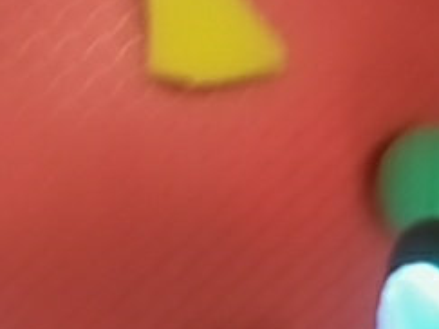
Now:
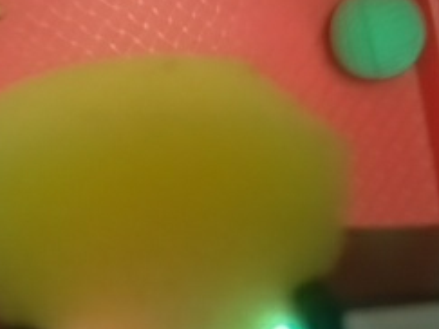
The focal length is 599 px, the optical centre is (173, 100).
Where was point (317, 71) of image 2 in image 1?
[348, 207]
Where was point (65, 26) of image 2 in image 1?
[50, 59]
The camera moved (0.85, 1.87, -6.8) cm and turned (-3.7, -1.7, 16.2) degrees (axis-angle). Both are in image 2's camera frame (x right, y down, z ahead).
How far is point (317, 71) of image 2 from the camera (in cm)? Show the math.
In image 1: (348, 207)
Lens distortion: small
Corrected for the turn = (348, 207) rotated by (3.7, 1.7, -16.2) degrees = (384, 113)
Parallax in x = 384 - 317 = 67 px
Pixels from centre = 384 - 173 = 211 px
Depth = (focal length · move right - pixels from centre · move ahead) / parallax = (599 · 0.85 - 211 · (-6.8)) / 67 = (509.15 - (-1434.8)) / 67 = 1943.95 / 67 = 29.0 cm
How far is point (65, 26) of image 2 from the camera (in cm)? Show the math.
In image 1: (50, 59)
Lens distortion: small
Corrected for the turn = (50, 59) rotated by (3.7, 1.7, -16.2) degrees = (56, 54)
Parallax in y = 54 - 26 = 28 px
Pixels from centre = 54 - 100 = -46 px
Depth = (focal length · move down - pixels from centre · move ahead) / parallax = (599 · 1.87 - (-46) · (-6.8)) / 28 = (1120.13 - 312.8) / 28 = 807.33 / 28 = 28.8 cm
